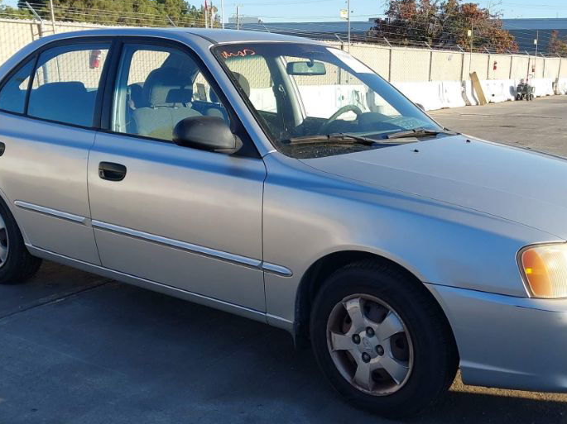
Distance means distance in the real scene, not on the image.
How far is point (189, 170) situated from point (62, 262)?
1474 millimetres

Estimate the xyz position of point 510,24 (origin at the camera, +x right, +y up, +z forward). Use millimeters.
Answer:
(22721, 18828, 68171)

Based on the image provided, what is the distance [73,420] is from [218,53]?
2.06 metres

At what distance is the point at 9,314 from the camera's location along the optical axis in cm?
465

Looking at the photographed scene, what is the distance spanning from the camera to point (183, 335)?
13.9 ft

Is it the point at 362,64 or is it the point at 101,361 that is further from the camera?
the point at 362,64

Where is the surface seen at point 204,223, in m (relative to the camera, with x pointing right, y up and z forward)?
(-0.41, -0.06, 3.64)

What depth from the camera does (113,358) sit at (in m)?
3.97

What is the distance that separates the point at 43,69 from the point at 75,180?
100cm

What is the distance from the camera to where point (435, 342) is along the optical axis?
2944mm

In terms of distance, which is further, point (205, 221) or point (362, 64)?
point (362, 64)

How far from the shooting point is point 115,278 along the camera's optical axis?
4324 millimetres

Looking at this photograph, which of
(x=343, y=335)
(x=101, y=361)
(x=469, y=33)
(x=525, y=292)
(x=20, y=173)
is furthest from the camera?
(x=469, y=33)

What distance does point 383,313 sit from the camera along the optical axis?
3136 mm

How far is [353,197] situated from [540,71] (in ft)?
115

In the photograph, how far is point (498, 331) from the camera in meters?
2.79

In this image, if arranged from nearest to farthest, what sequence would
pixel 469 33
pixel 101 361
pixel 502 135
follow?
pixel 101 361, pixel 502 135, pixel 469 33

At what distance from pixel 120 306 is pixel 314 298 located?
6.21 feet

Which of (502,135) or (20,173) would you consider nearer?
(20,173)

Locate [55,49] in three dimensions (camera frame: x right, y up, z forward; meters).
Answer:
(-1.53, 1.10, 4.78)

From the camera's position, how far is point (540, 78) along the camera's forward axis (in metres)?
34.5

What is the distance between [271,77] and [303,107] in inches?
11.1

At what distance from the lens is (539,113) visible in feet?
71.6
